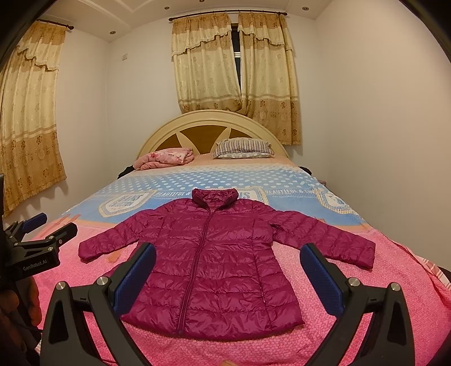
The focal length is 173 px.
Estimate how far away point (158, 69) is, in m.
1.71
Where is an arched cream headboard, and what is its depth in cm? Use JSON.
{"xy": [211, 124], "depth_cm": 190.0}
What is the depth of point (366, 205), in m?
1.22
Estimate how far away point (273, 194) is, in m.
0.81
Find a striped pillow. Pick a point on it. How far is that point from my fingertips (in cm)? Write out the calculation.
Where the fingertips would meet: pixel (227, 241), depth ≈ 12.9 cm
Striped pillow: pixel (242, 148), depth ≈ 171.9 cm
Ahead = object depth − fingertip depth = 171.9 − 12.9 = 159.0 cm
Right of the fingertips ≈ 16.3 cm
Down from the fingertips ≈ -50.0 cm
Total distance = √(ahead² + right² + down²) = √(159.0² + 16.3² + (-50.0)²) = 167.5 cm
